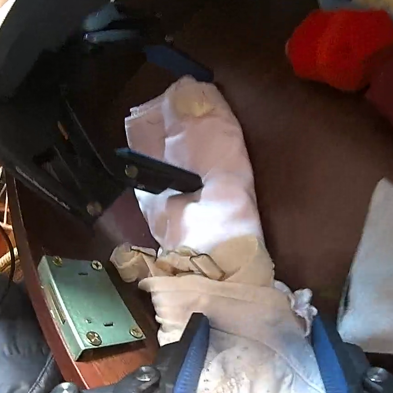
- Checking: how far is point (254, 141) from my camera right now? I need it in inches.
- Approximately 7.1 in
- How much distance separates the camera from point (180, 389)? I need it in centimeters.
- Approximately 7.5 cm
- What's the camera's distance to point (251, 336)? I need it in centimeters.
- Approximately 10.5 cm
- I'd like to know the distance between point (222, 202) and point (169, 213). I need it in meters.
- Approximately 0.036 m
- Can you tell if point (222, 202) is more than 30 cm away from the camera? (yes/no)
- No
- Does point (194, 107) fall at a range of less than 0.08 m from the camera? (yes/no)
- No
